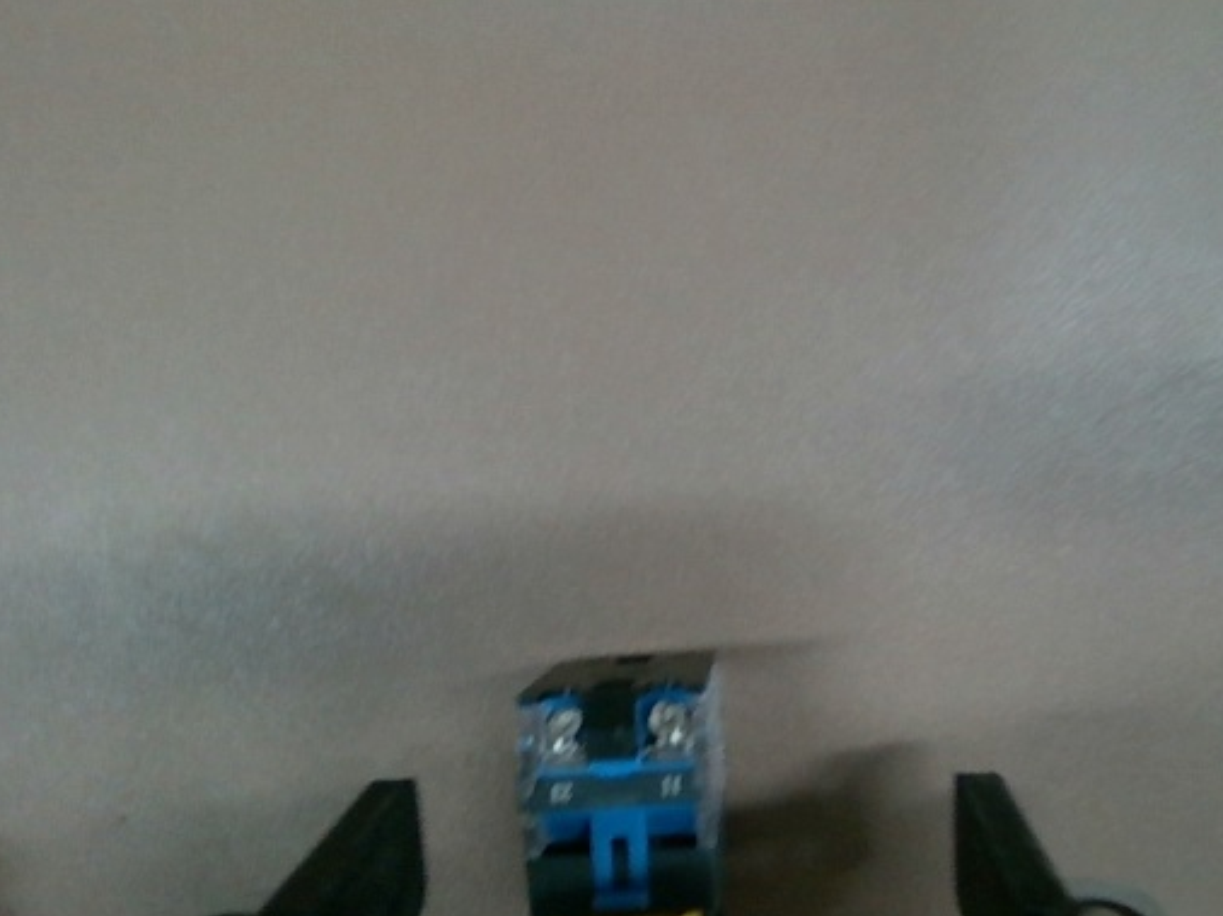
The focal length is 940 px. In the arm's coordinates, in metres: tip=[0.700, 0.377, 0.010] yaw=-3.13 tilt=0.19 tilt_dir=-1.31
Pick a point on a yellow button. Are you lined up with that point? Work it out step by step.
Yellow button: pixel (619, 801)
Going straight down, the gripper lands at: (688, 796)
Gap right in the picture ≈ -0.008 m
Gap up in the picture ≈ 0.006 m
Picture right, in the arm's axes = (cos(yaw), sin(yaw)) = (cos(-3.13), sin(-3.13)) = (-1.000, -0.012)
Picture up, in the arm's axes = (-sin(yaw), cos(yaw)) = (0.012, -1.000)
Move = gap right × picture right + gap up × picture up = -0.008 × (-1.000, -0.012) + 0.006 × (0.012, -1.000) = (0.008, -0.006) m
New position = tip + move = (0.700, 0.377) + (0.008, -0.006) = (0.708, 0.371) m
Length of the move = √(0.008² + (-0.006)²) = 0.010 m
Lined up (within 0.02 m)? 0.010 < 0.02, so yes
